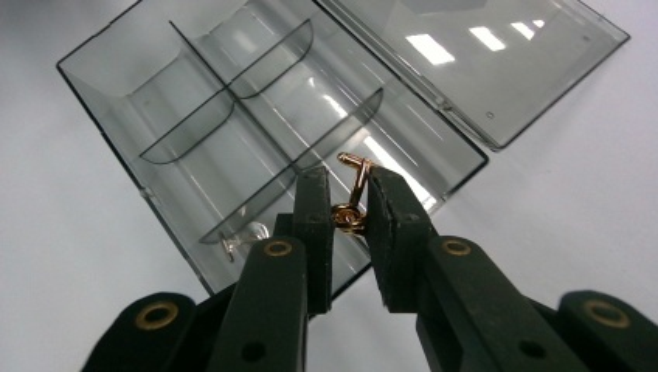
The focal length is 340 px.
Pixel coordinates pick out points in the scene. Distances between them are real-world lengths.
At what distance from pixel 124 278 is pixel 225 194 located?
0.07 metres

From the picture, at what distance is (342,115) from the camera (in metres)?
0.19

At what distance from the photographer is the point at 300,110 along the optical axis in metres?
0.20

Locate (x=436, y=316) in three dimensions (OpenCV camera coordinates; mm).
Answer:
(22, 27, 69)

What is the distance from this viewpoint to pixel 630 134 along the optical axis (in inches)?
6.85

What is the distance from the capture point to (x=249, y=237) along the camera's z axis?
183mm

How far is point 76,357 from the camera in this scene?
18.2 cm

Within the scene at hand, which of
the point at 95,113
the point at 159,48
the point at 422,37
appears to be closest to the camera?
the point at 95,113

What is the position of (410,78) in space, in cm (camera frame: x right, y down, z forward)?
(3.7, -4.8, 15.1)

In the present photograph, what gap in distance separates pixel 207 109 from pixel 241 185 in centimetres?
4.5

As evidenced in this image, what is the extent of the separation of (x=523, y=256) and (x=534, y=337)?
0.14m

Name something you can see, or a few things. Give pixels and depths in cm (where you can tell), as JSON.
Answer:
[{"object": "box", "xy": [193, 148], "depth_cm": 20.1}, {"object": "gold cufflink", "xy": [353, 203]}]

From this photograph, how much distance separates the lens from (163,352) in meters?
0.05

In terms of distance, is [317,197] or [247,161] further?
[247,161]

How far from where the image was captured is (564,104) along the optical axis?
0.597ft

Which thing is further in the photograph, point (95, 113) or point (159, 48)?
point (159, 48)

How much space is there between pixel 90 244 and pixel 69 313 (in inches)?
1.55

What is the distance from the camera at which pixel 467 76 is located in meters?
0.19
